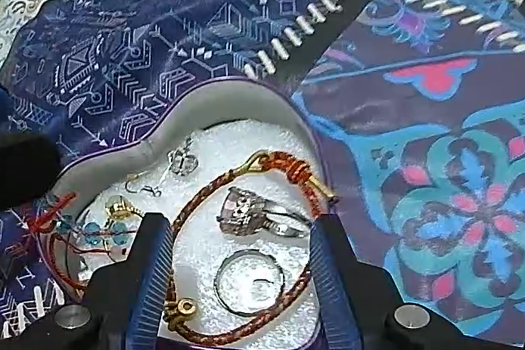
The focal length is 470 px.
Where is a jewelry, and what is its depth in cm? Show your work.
Pixel: (264, 287)
Edges: (224, 307), (274, 257)
Apparent size = √((274 - 224)² + (307 - 257)²) = 71 px
Physical size ≈ 2.1 cm
Depth = focal length · physical size / apparent size = 470 · 2.1 / 71 = 13.9 cm
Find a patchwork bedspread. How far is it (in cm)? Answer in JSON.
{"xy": [520, 38], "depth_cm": 19.3}
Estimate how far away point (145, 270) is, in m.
0.10
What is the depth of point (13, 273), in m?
0.17
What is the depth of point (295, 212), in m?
0.14
